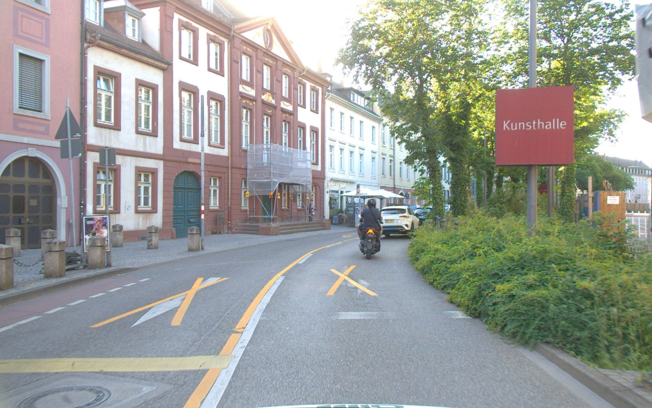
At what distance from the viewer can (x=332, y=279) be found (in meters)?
11.3

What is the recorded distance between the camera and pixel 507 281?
23.3 feet

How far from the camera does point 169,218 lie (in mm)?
26180

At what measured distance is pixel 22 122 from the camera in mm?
18712

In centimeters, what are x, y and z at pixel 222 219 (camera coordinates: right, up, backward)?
(-594, -99, -2998)

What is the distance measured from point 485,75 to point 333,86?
22.5 m

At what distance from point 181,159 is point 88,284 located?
52.8 feet

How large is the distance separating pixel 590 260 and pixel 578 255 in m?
0.26

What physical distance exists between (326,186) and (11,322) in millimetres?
37316

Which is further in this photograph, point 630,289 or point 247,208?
point 247,208

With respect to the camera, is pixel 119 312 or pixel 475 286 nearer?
pixel 475 286

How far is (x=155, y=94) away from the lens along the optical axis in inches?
996

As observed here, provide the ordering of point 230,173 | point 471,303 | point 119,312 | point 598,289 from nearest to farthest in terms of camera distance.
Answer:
point 598,289, point 471,303, point 119,312, point 230,173

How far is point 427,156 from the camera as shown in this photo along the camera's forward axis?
1949 cm

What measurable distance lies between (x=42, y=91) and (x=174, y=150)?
749 centimetres

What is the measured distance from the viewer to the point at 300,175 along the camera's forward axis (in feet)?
115

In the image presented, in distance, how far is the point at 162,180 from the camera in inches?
1012

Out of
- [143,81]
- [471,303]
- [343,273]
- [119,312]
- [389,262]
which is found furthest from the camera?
[143,81]

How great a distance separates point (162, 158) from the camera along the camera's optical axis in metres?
25.6

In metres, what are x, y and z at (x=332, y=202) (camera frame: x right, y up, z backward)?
(0.14, -0.19, -47.59)

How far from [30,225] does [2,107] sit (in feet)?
13.0

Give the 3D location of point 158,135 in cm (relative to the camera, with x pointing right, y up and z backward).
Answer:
(-801, 286, -2540)

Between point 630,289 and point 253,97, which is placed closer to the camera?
point 630,289
